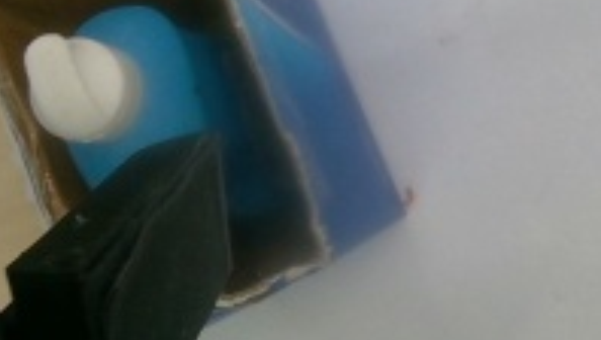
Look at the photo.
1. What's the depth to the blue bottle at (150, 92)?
Roughly 23.6 centimetres from the viewpoint.
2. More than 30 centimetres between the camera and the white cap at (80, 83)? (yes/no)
no
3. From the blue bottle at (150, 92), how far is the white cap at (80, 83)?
Best guess: 2.8 centimetres.
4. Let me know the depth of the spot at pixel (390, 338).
Estimated at 38.9 centimetres.
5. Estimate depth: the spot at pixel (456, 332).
Somewhere near 37.7 centimetres.
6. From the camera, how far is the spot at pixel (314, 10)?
It's about 37.5 centimetres away.
